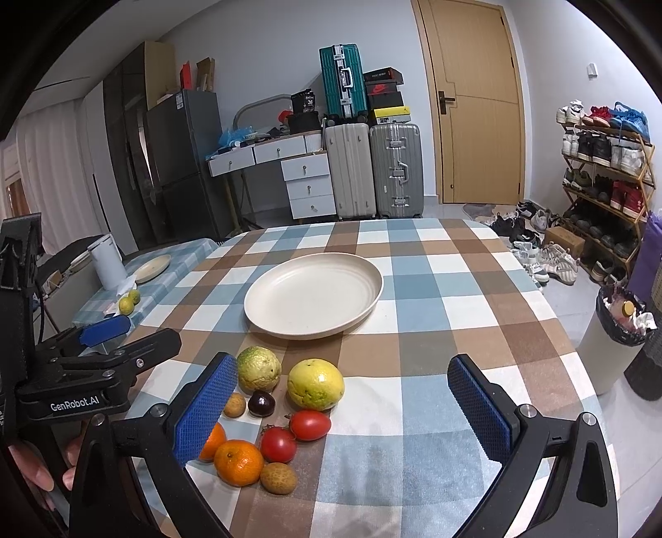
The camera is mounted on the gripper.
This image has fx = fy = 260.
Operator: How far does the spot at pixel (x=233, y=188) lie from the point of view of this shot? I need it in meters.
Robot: 2.233m or so.
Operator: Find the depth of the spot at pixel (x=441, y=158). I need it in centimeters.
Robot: Roughly 226.8cm from the viewpoint.
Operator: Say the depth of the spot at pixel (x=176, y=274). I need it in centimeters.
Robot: 79.8cm.
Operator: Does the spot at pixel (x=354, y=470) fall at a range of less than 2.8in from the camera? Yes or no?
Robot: No
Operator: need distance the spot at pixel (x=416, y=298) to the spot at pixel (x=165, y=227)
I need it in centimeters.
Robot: Straight line: 279.4cm.
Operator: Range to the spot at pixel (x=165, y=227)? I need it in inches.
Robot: I'd say 86.0in.
